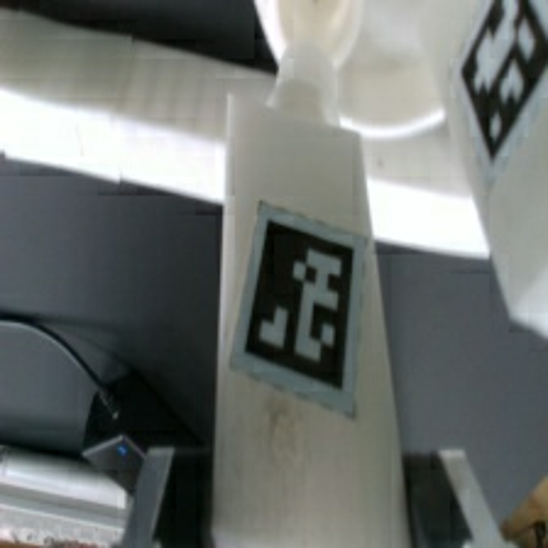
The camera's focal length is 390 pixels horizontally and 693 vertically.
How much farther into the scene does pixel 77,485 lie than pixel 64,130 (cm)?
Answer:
24.4 cm
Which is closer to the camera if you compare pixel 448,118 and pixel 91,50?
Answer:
pixel 448,118
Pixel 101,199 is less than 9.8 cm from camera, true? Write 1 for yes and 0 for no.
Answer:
0
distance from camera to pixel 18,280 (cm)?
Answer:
27.1 cm
